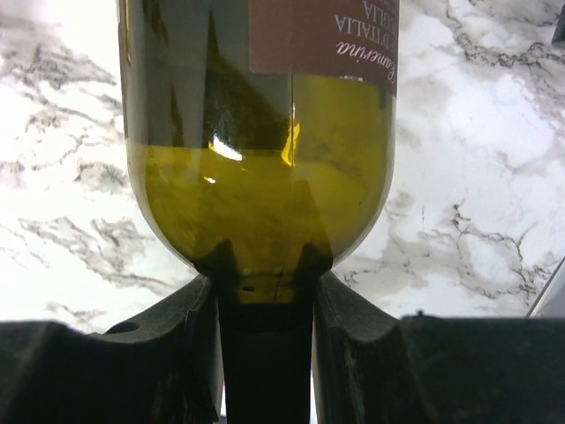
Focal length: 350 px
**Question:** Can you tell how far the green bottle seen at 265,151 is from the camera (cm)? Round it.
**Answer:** 7 cm.

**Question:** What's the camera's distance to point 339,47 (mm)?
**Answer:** 70 mm.

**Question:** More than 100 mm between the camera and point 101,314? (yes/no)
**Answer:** Yes.

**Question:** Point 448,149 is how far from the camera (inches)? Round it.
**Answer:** 8 in.

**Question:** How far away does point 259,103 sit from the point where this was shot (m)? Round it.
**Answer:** 0.07 m.

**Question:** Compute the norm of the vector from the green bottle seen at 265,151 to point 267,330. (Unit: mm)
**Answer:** 48 mm.

